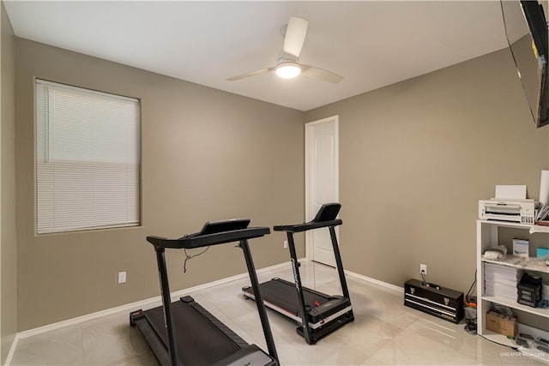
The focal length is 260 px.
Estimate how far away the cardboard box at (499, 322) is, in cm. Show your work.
Edges: (485, 319), (517, 329)
Actual size ≈ 29.9 cm
Size in the image = sqrt((517 - 485)^2 + (329 - 319)^2) = 34 px
Depth = focal length * actual size / size in the image = 260 * 29.9 / 34 = 228.6 cm
